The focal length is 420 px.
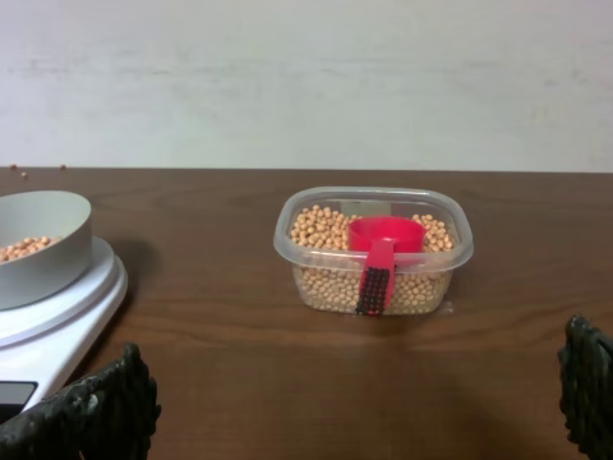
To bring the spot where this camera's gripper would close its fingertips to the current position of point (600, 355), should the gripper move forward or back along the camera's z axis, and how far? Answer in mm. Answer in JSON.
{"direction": "back", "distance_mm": 21}

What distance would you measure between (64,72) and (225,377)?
49.9 centimetres

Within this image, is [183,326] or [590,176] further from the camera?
[590,176]

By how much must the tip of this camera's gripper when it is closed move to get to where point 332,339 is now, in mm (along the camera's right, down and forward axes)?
(13, 53, 236)

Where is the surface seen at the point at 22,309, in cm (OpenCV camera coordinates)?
(-20.7, 5.9, 32.2)

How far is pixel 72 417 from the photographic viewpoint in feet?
0.253

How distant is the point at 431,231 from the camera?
0.360 metres

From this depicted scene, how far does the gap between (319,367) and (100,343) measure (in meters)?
0.175

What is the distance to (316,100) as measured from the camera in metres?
0.567

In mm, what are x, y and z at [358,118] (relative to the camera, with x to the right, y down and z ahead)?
(74, -156, 575)

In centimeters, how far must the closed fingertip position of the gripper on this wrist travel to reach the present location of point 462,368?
23.9

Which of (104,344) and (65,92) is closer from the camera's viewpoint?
(104,344)

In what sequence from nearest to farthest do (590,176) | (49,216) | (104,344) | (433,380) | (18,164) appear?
(433,380)
(104,344)
(49,216)
(590,176)
(18,164)

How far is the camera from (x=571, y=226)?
45.6 cm

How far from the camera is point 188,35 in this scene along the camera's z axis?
54.2 cm

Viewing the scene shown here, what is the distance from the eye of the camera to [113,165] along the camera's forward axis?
64.9 cm

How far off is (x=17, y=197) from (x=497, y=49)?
1.807ft

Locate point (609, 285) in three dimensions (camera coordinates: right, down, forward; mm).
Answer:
(287, 53, 365)

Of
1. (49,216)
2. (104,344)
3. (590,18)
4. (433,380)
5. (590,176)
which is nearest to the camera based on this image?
(433,380)

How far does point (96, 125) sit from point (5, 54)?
0.132 metres

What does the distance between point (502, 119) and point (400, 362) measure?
40.8cm

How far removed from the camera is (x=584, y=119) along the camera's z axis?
0.542 metres

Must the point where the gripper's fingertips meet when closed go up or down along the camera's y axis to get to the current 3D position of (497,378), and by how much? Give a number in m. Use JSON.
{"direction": "down", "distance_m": 0.073}

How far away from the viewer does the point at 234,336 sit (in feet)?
1.112

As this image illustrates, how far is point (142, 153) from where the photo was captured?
63.4cm

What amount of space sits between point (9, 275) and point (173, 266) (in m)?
0.145

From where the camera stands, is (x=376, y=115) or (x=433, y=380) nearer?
(x=433, y=380)
